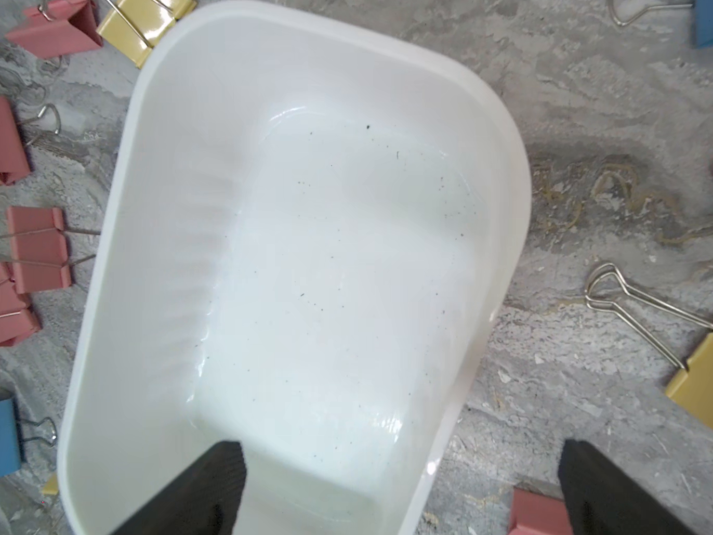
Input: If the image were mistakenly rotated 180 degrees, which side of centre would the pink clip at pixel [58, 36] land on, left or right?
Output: Right.
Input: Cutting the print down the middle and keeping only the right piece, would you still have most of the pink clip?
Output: No.
